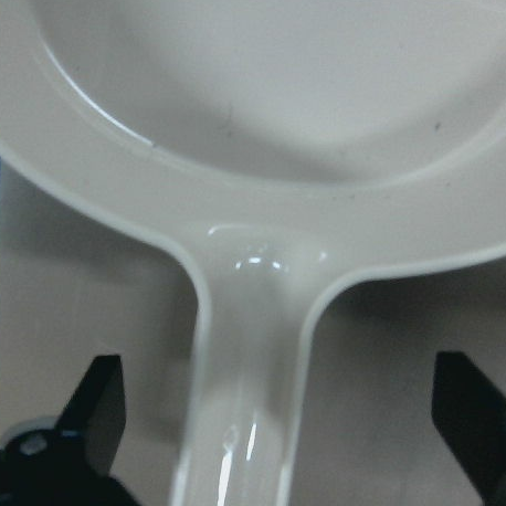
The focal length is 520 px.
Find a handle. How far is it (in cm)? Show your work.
Position in the image: (256, 319)
Endpoints: (193, 376), (302, 388)
Size in the image = √((302 − 193)² + (388 − 376)²) = 110 px
Physical size ≈ 3.5 cm
Depth = focal length × physical size / size in the image = 520 × 3.5 / 110 = 16.5 cm
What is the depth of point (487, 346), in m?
0.208
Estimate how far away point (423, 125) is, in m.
0.175
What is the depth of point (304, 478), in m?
0.225
